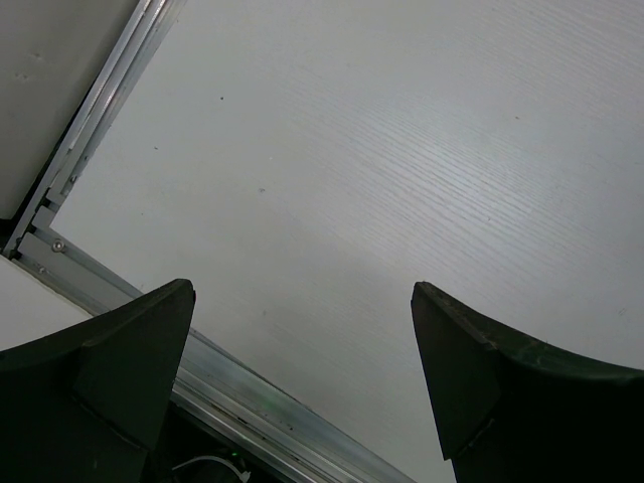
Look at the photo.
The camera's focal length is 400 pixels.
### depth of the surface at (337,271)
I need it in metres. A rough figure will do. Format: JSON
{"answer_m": 0.33}

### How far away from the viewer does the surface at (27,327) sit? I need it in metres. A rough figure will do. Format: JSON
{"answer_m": 0.36}

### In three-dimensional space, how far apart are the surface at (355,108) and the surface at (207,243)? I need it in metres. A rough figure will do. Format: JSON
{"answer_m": 0.17}

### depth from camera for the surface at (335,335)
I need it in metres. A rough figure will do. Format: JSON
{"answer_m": 0.33}

